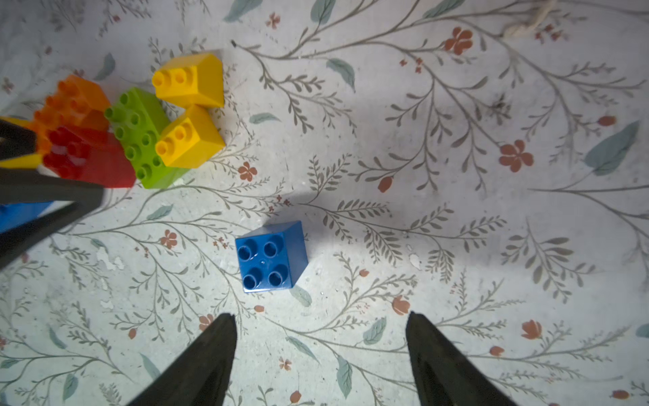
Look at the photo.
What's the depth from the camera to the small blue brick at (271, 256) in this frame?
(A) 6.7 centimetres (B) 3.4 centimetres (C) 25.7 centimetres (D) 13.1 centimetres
(D) 13.1 centimetres
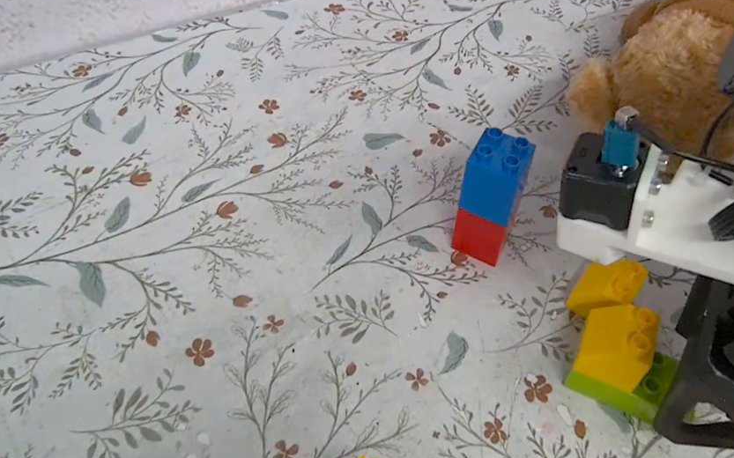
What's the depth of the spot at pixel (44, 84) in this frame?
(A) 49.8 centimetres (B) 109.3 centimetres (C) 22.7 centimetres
(A) 49.8 centimetres
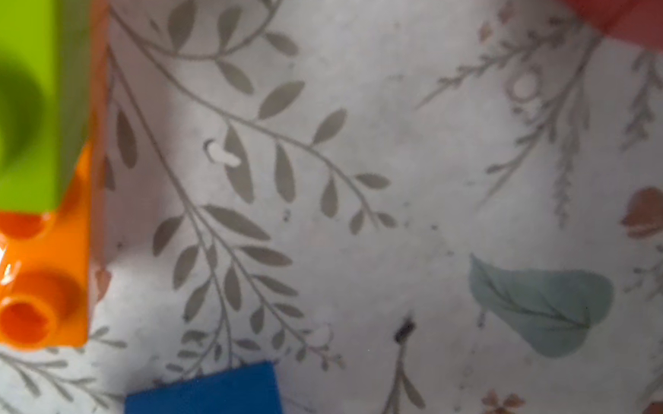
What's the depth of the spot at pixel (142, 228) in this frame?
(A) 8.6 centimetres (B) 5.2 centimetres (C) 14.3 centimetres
(A) 8.6 centimetres
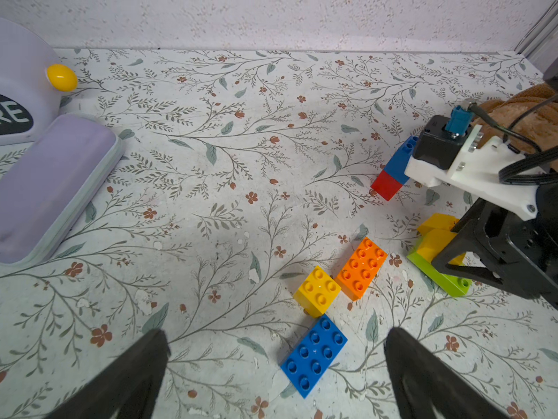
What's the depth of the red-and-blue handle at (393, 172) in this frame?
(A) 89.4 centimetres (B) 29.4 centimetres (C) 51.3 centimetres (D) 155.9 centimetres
(B) 29.4 centimetres
